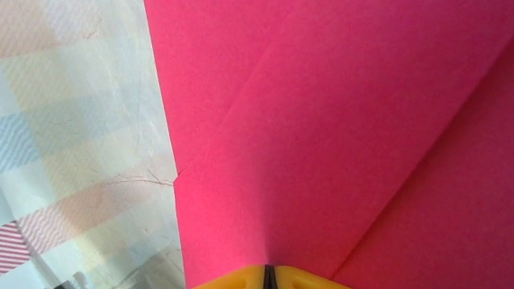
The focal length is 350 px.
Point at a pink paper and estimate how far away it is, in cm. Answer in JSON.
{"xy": [392, 36], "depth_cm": 4.9}
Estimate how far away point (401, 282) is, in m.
0.06
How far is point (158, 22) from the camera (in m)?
0.09
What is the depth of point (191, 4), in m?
0.07
